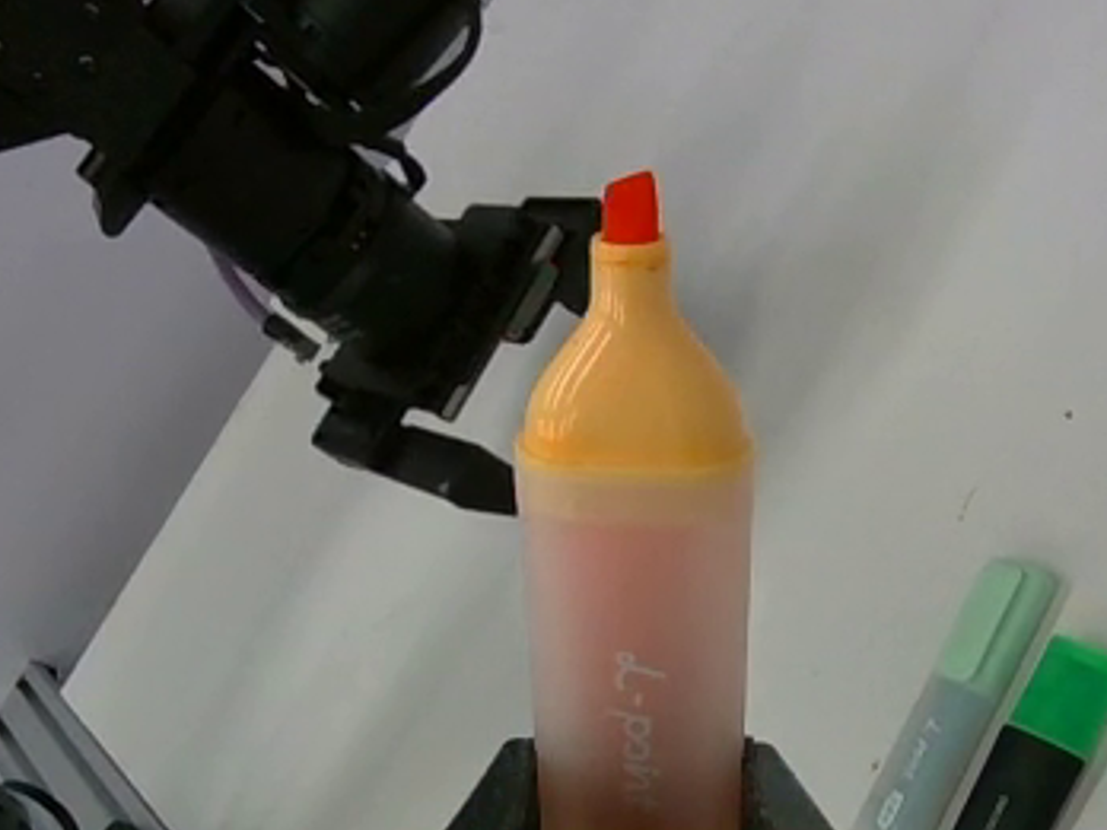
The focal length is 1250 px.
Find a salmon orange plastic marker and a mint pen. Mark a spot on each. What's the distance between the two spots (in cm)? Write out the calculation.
Salmon orange plastic marker: pixel (634, 446), depth ~ 11.5 cm
Mint pen: pixel (1006, 605), depth ~ 39.7 cm
Offset across the image ~ 11.4 cm
Depth offset = 39.7 - 11.5 = 28.2 cm
Total distance = sqrt(offset across the image**2 + depth offset**2) = sqrt(11.4**2 + 28.2**2) = 30.4 cm
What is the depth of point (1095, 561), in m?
0.40
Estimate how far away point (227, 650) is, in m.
0.68
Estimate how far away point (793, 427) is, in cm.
49.9
